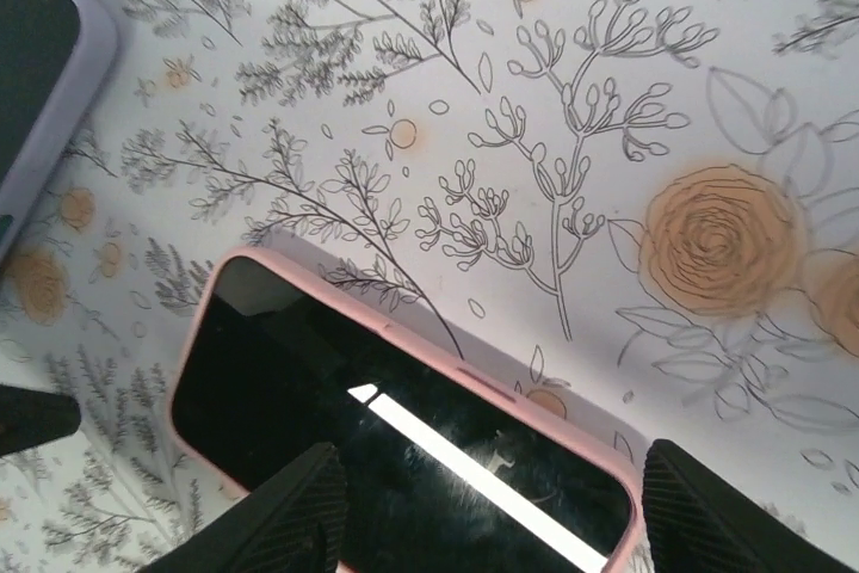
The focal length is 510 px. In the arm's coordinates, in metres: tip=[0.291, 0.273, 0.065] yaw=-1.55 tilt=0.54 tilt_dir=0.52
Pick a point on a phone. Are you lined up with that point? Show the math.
Phone: at (339, 395)
Where the gripper would land: (546, 420)
Offset right in the image ~ -0.063 m
Offset up in the image ~ 0.003 m
Image right, in the arm's axes = (cos(yaw), sin(yaw)) = (cos(-1.55), sin(-1.55)) = (0.021, -1.000)
Image up, in the arm's axes = (-sin(yaw), cos(yaw)) = (1.000, 0.021)
Move = offset right * image right + offset up * image up = -0.063 * (0.021, -1.000) + 0.003 * (1.000, 0.021) = (0.002, 0.063) m
New position = tip + move = (0.291, 0.273) + (0.002, 0.063) = (0.293, 0.336) m
Distance to move = sqrt(0.002**2 + 0.063**2) = 0.063 m
Lined up (within 0.02 m)? 0.063 >= 0.02, so no
